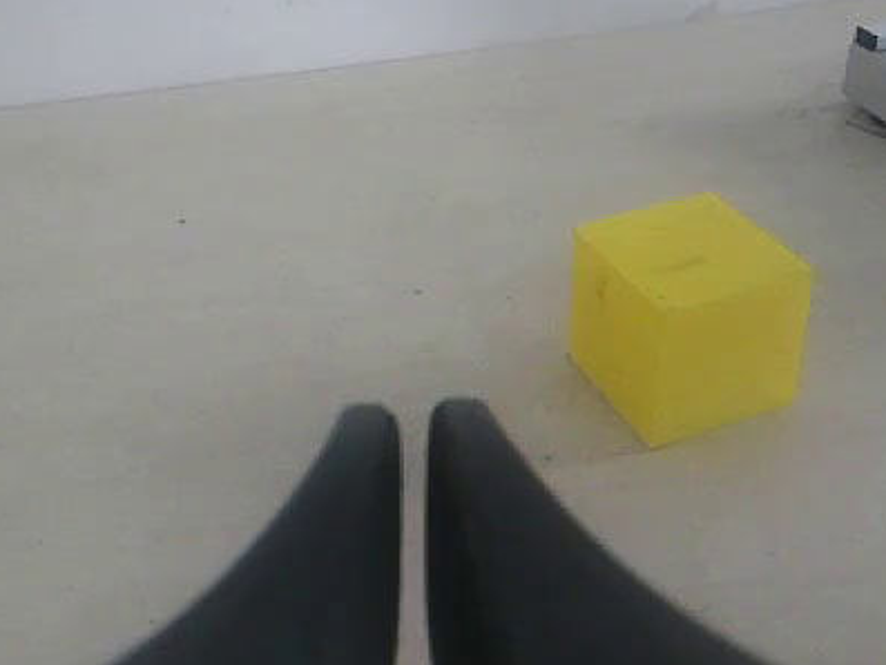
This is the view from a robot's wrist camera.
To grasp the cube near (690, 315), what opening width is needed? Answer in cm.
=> Best guess: 9.2 cm.
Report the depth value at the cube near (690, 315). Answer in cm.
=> About 36.1 cm from the camera.
